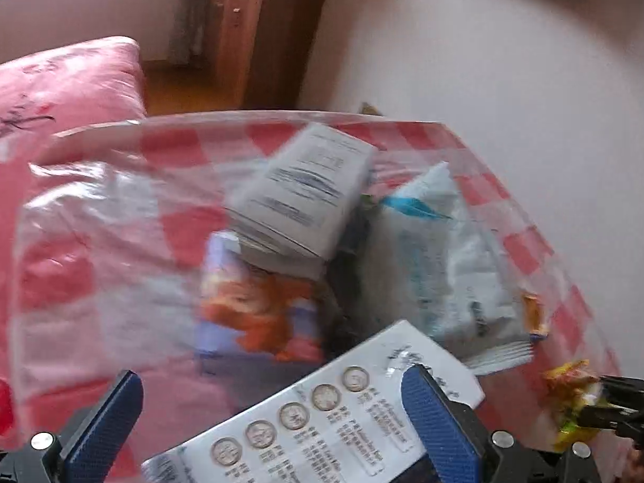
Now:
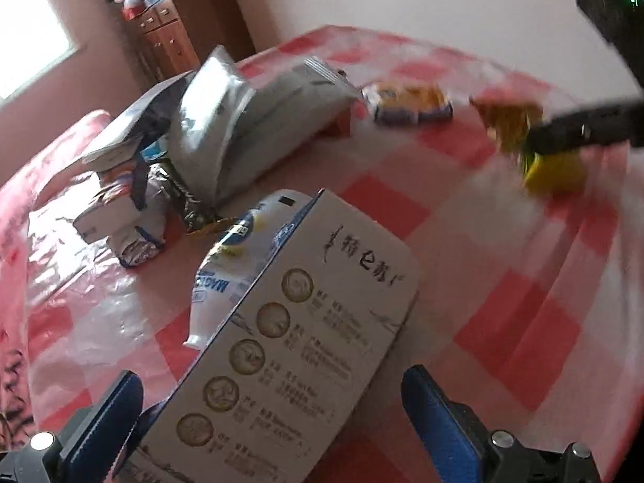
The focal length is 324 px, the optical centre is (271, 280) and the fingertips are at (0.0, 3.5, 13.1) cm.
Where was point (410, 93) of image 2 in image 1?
[526, 302]
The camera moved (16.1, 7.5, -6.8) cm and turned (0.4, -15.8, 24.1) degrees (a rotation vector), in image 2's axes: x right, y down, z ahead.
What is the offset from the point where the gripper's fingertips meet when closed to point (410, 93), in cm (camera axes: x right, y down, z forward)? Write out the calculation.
In image 1: (526, 302)
Lens distortion: too large to triangulate
Depth ≈ 23.4 cm
Right of the camera ≈ 12.4 cm
Down from the camera ≈ -16.7 cm
From the fingertips = (right, down, depth) − fingertips = (12.4, -16.7, 23.4) − (0.0, 3.5, 13.1) = (12.4, -20.2, 10.3) cm
Between the fingers? no
